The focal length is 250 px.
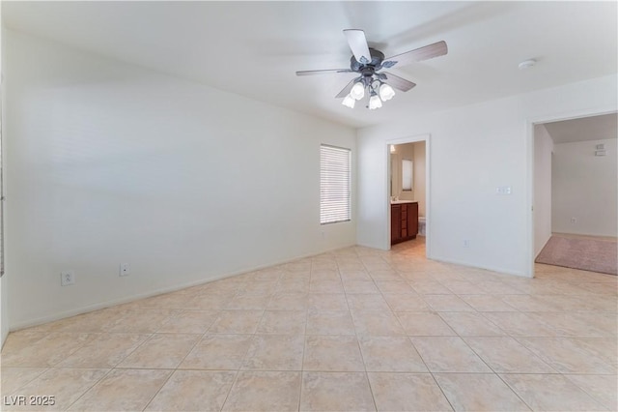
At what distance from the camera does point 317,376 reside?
5.26 feet

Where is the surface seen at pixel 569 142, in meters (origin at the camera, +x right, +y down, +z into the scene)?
(7.02, -1.71, 6.73)

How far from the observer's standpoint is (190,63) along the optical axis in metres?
2.59

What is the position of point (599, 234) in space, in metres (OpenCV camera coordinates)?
(7.46, 0.73, 6.42)

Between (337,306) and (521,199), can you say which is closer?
(337,306)

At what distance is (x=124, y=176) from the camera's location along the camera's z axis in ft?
8.48

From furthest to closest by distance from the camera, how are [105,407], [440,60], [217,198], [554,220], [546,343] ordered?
1. [554,220]
2. [217,198]
3. [440,60]
4. [546,343]
5. [105,407]

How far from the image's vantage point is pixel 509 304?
2.60m

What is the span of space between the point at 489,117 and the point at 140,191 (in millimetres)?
4737

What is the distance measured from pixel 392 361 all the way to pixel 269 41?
2.72 metres

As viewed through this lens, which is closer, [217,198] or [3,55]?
[3,55]

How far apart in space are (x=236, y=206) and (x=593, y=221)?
8988 millimetres

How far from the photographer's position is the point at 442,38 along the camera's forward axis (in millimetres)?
2145

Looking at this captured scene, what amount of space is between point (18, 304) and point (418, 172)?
7.65 metres

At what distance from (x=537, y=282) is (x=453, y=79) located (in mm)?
2764

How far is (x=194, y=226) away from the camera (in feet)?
10.2

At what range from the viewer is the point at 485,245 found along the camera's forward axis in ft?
12.4

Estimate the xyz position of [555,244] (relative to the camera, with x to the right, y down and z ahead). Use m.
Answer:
(5.40, 0.84, 5.47)

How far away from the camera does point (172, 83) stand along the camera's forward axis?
2879 mm

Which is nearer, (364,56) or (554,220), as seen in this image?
(364,56)

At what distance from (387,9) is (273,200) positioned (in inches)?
108

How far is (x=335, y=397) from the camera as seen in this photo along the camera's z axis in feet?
4.72

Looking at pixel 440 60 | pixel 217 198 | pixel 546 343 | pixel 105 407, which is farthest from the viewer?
pixel 217 198
